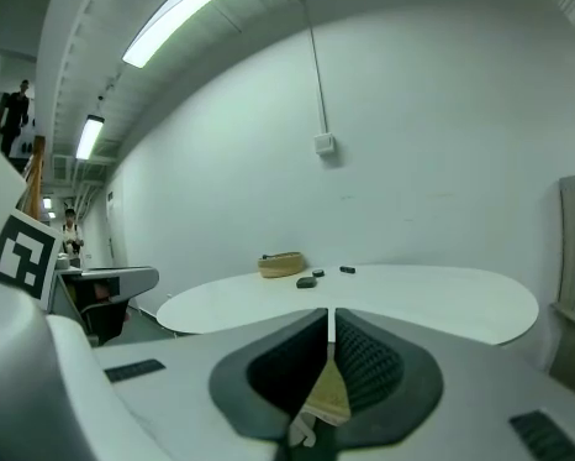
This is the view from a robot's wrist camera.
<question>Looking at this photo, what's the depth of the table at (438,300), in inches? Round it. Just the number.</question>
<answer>14</answer>
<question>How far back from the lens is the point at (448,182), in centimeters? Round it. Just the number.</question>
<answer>58</answer>
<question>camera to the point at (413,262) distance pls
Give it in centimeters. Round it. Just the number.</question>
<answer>69</answer>
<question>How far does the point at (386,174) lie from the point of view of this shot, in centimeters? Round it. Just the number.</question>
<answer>71</answer>
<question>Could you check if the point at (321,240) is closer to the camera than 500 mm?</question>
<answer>no</answer>
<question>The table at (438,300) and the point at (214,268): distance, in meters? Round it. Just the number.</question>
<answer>1.33</answer>
